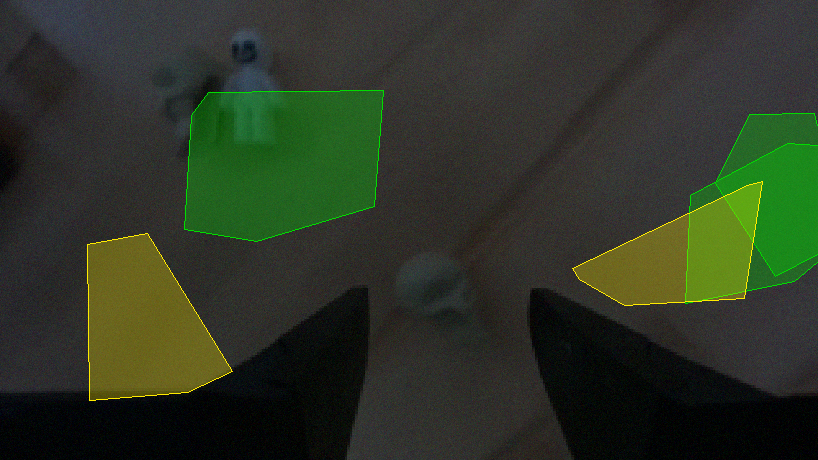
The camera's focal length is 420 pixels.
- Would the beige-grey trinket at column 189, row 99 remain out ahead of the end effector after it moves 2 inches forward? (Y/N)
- N
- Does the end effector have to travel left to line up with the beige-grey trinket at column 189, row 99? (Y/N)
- Y
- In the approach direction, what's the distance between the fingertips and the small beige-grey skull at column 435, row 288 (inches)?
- Looks like 0.5 inches.
